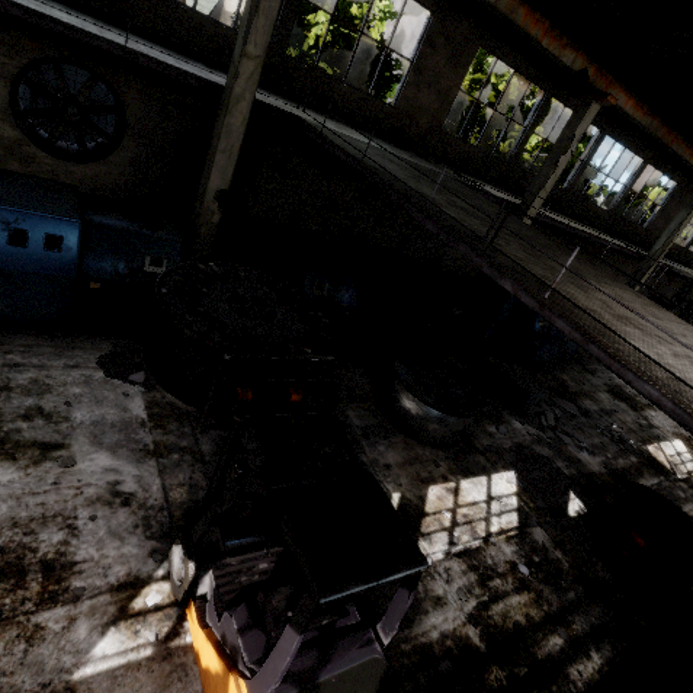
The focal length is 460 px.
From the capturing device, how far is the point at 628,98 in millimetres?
13756

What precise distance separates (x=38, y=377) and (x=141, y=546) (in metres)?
3.13

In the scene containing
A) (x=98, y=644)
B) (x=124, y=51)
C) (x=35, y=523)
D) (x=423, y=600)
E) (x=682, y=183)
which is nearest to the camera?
(x=98, y=644)

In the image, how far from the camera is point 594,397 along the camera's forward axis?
1481cm

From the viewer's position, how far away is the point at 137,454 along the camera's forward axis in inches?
252

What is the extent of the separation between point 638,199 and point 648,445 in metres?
33.2

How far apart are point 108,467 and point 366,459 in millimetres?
3933

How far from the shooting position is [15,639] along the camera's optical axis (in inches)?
170

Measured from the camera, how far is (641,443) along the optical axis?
13.2 meters

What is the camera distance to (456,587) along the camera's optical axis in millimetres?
6541

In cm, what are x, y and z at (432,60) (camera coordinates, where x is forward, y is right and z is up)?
(1355, 257, 846)

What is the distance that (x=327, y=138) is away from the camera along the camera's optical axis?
937cm

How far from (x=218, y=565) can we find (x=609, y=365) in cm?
448

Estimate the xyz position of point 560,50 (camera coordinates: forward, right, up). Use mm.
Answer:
(11705, 5568, 7687)

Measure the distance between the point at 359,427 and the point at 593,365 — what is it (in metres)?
12.9

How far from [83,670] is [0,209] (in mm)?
5884

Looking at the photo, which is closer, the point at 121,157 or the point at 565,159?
the point at 121,157

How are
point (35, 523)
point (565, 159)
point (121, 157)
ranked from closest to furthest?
1. point (35, 523)
2. point (121, 157)
3. point (565, 159)

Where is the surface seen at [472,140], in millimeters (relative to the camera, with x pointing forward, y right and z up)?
(26030, 7275, 11759)

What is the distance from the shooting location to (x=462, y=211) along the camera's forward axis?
8.37 m

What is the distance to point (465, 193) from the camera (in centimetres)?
1105

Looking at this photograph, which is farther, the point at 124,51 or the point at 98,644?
the point at 124,51
